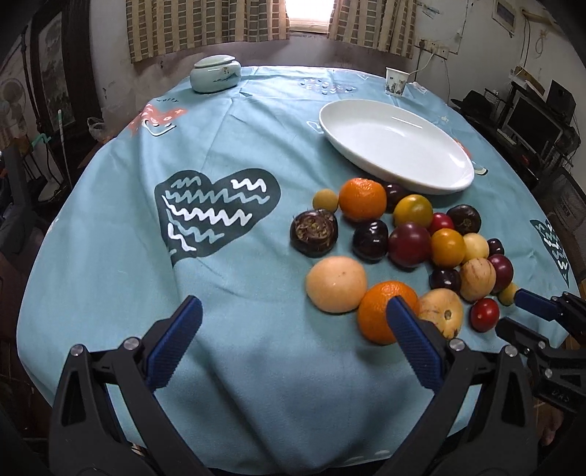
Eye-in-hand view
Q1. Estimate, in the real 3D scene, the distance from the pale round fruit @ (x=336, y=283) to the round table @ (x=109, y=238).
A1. 23.5 centimetres

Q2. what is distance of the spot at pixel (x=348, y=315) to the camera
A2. 15.7 centimetres

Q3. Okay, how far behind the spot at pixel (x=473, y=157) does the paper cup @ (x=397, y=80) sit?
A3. 14.2 centimetres

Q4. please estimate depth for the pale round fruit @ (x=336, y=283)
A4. 14.7 centimetres

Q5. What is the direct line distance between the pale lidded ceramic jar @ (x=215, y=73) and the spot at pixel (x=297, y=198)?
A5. 43.8 centimetres

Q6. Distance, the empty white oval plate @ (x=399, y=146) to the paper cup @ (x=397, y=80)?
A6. 36.4 centimetres

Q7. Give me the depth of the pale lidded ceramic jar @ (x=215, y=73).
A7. 41.9 centimetres

